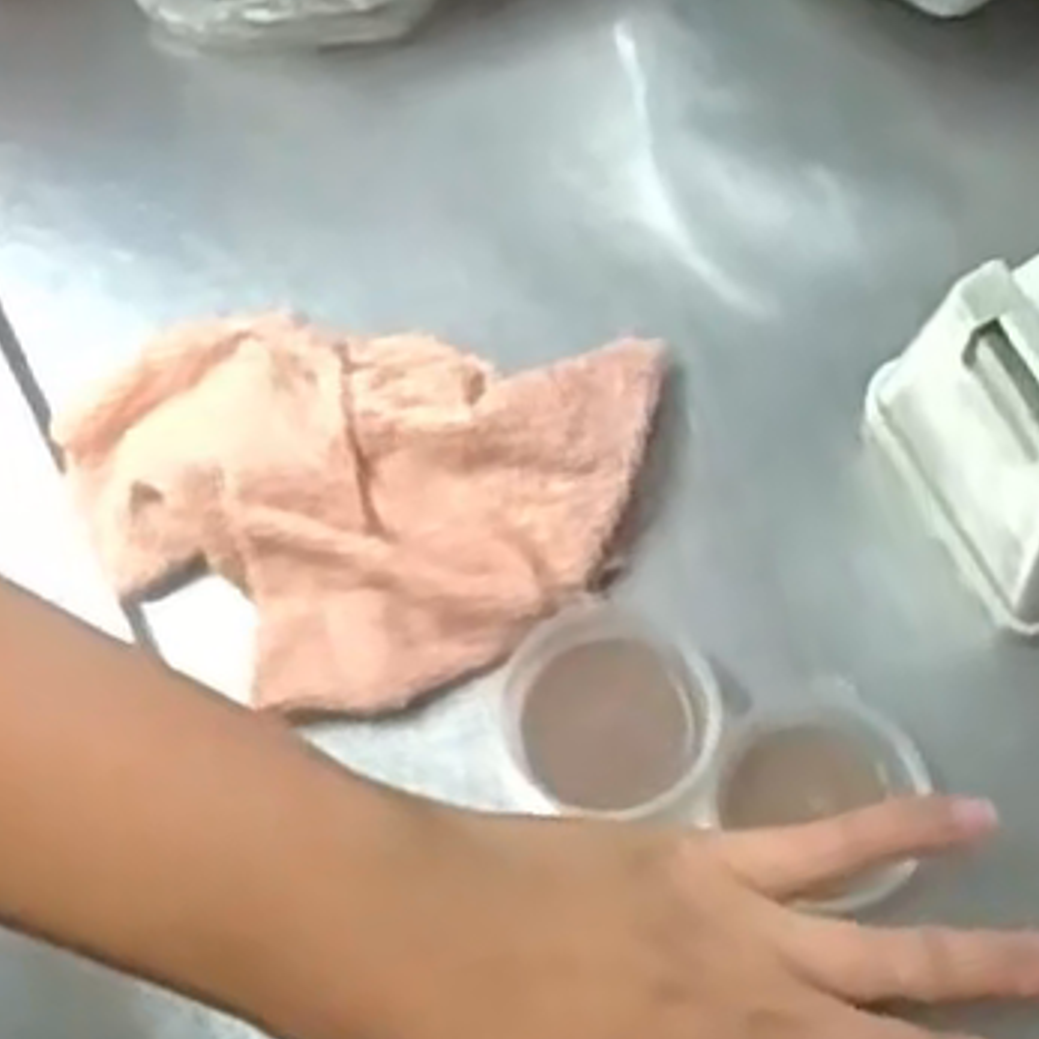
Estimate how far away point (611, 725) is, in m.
0.468
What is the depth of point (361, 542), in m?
0.475
